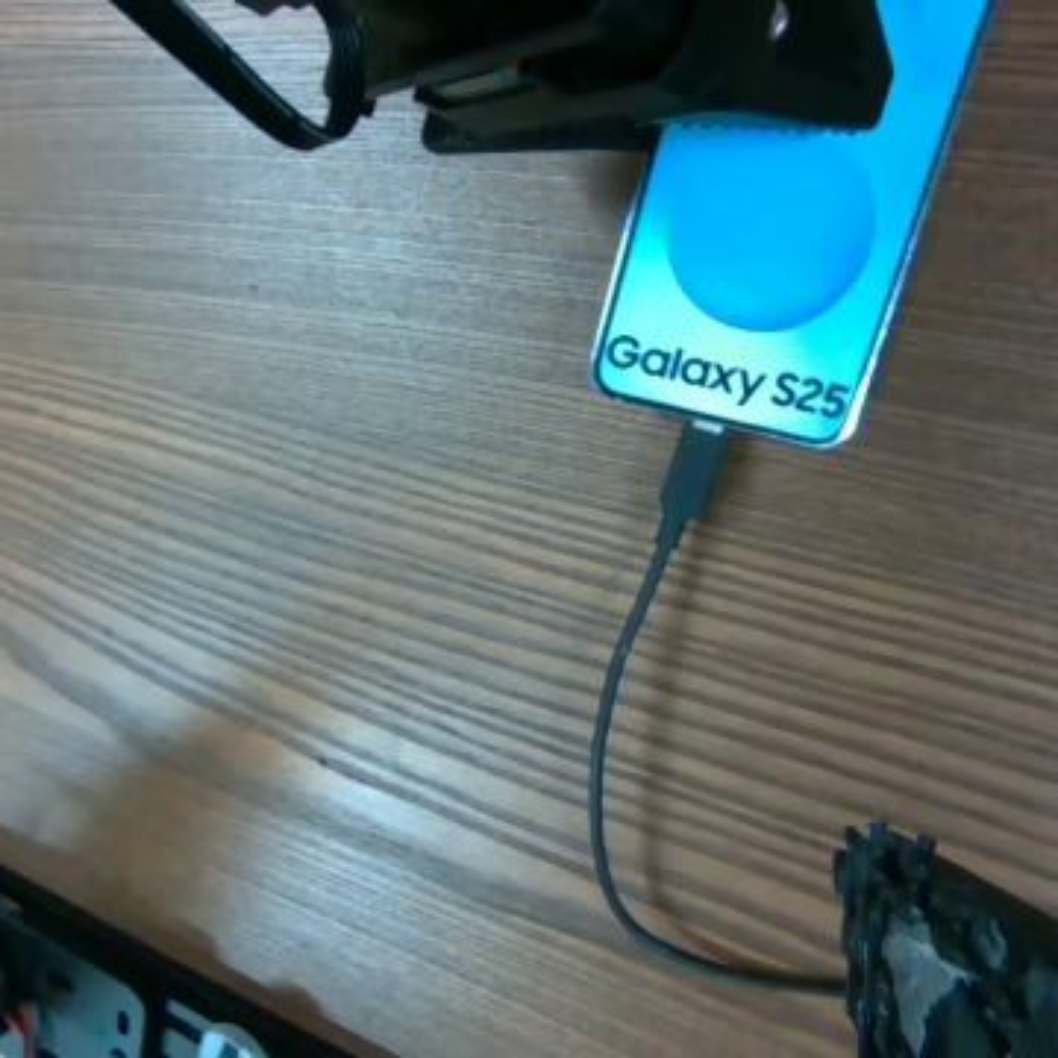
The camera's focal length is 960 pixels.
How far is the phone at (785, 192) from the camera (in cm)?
23.5
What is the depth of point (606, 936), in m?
0.308
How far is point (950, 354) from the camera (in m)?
0.245
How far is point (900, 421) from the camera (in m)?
0.252
